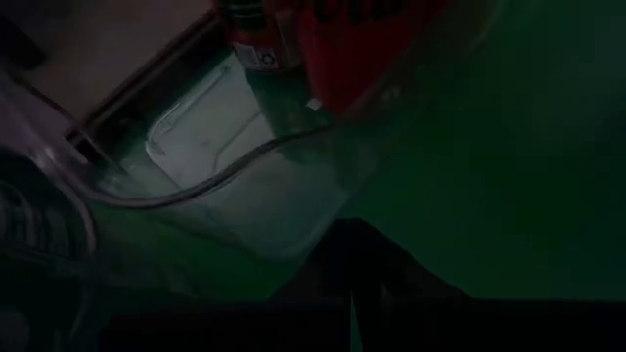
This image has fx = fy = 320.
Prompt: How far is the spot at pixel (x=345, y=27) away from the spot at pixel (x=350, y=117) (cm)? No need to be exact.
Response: 7 centimeters

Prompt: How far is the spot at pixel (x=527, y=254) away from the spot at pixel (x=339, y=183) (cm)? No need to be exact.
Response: 10 centimeters

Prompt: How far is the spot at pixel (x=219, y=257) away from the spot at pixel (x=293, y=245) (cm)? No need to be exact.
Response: 4 centimeters

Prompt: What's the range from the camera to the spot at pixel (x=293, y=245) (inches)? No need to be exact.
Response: Depth: 7 inches.

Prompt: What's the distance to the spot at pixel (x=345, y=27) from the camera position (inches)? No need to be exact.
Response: It's about 6 inches away.

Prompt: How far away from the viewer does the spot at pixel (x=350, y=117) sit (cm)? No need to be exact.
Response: Roughly 20 centimeters.

